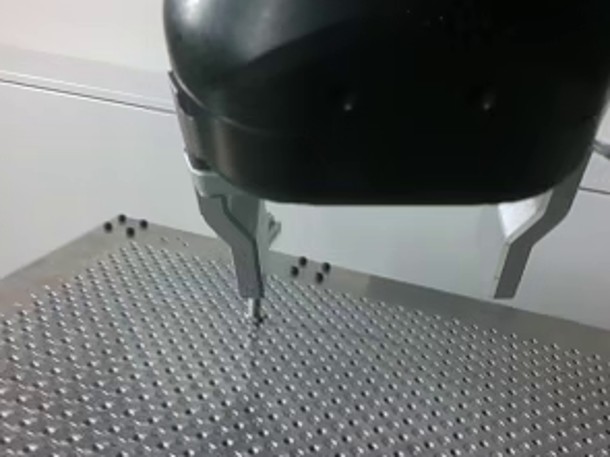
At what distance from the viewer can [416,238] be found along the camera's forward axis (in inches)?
45.77

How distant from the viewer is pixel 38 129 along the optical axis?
1360 millimetres

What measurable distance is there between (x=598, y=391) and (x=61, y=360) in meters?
0.47

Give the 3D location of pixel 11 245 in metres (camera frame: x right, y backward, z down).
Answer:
(-0.689, -1.510, 0.040)

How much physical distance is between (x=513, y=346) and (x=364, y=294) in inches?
6.49

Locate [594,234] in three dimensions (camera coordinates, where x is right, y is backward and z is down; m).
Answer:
(0.501, -1.073, 0.011)

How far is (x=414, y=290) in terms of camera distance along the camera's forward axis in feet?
2.33

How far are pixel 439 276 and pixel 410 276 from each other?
0.180 feet

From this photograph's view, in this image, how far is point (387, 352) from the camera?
1.915 feet

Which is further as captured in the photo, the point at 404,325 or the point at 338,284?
the point at 338,284

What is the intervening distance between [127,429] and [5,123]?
1.12m

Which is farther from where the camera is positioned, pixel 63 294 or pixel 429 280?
pixel 429 280

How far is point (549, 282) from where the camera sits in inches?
44.35

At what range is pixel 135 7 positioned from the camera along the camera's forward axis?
1.30 m

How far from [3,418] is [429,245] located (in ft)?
2.75

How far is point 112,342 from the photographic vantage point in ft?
1.83

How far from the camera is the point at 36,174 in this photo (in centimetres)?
140.6

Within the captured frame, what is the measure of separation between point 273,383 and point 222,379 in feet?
0.14

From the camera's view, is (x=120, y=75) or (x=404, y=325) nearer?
(x=404, y=325)

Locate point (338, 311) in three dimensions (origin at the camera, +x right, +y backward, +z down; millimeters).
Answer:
(34, -649, 86)

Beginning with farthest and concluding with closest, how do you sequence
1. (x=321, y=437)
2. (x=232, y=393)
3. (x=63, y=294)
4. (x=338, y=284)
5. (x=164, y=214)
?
(x=164, y=214) > (x=338, y=284) > (x=63, y=294) > (x=232, y=393) > (x=321, y=437)

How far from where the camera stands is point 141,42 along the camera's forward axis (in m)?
1.32

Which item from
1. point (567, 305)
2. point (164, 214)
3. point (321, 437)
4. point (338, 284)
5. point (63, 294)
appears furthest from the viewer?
point (164, 214)
